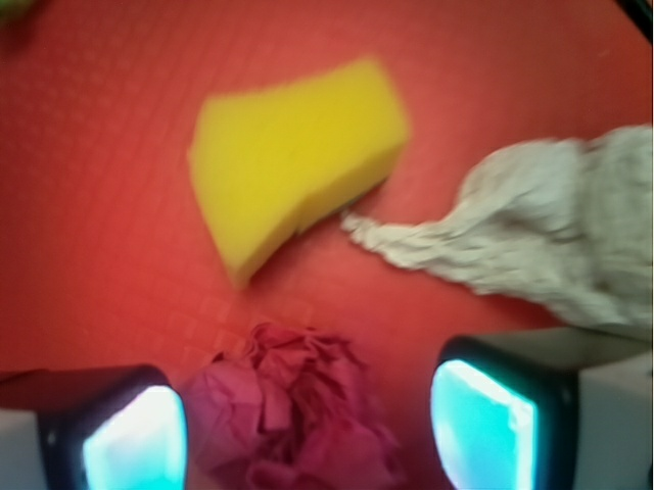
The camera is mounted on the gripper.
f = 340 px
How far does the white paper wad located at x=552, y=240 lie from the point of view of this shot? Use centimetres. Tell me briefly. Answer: I'd estimate 9.4 centimeters.
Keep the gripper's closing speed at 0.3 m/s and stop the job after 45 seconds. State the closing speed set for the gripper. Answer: 0.3 m/s
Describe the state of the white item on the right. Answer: It is crumpled and twisted to a narrow point at one end.
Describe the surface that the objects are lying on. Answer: A red, textured surface
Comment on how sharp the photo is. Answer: The photo is rather soft and blurry.
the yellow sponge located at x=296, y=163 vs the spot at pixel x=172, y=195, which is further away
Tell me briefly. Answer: Farther: the spot at pixel x=172, y=195
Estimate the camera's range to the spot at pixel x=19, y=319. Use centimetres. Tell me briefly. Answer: It's roughly 10.8 centimeters from the lens.
